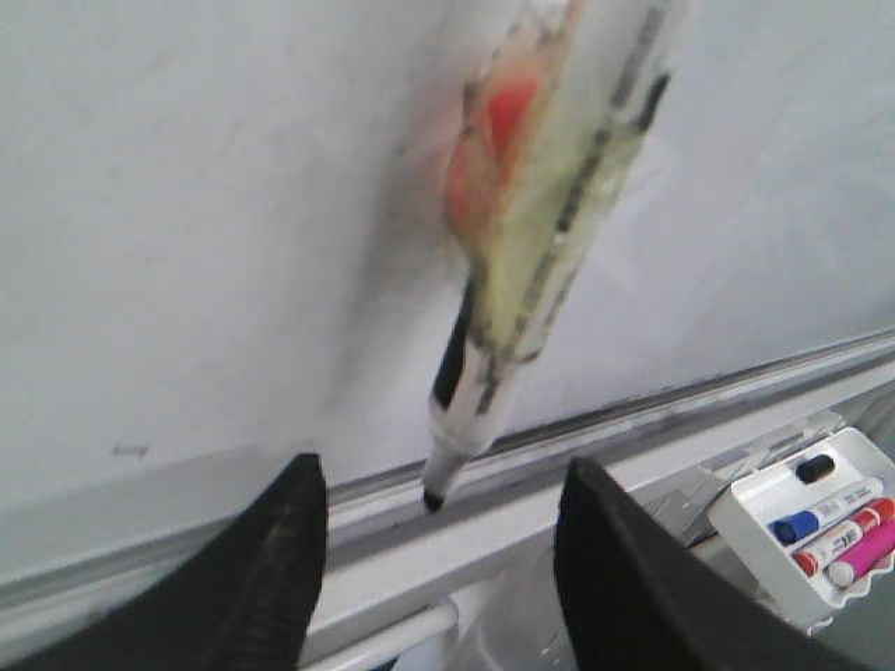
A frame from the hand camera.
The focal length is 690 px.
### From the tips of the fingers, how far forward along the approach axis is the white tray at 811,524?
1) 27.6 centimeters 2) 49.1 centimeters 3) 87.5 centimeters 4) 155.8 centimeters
1

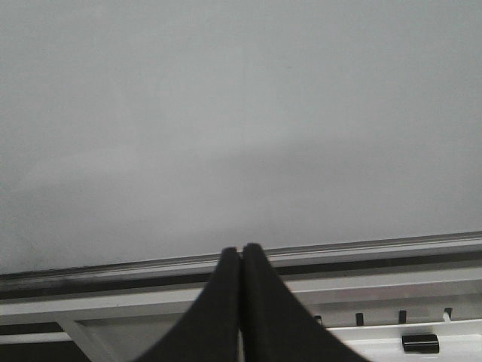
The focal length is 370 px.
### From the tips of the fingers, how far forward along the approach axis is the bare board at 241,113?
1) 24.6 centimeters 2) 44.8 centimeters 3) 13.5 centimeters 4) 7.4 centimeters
3

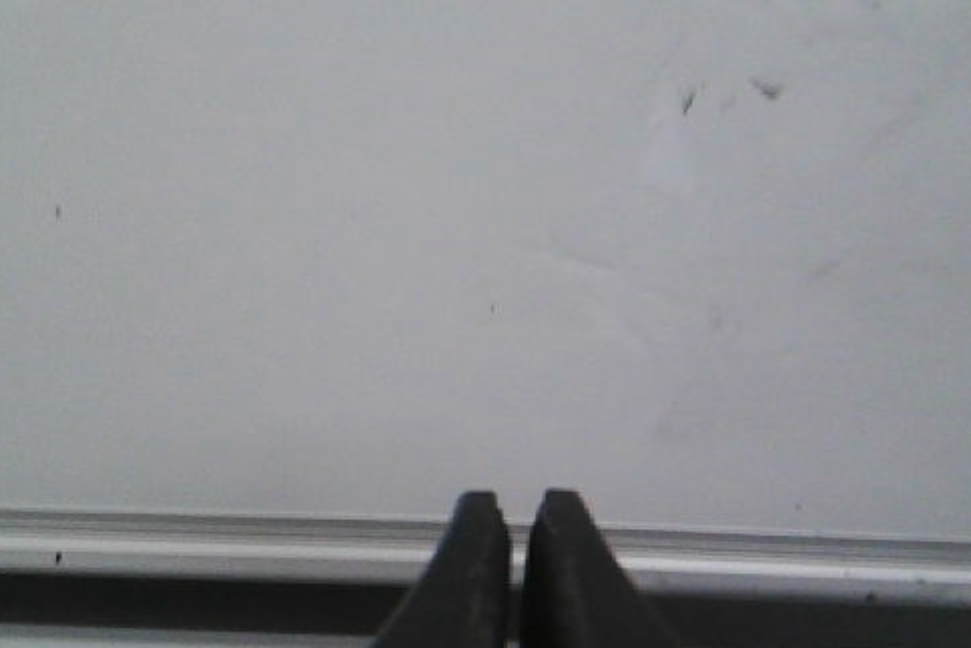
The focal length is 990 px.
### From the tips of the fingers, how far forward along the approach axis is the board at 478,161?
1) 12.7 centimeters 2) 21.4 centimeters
1

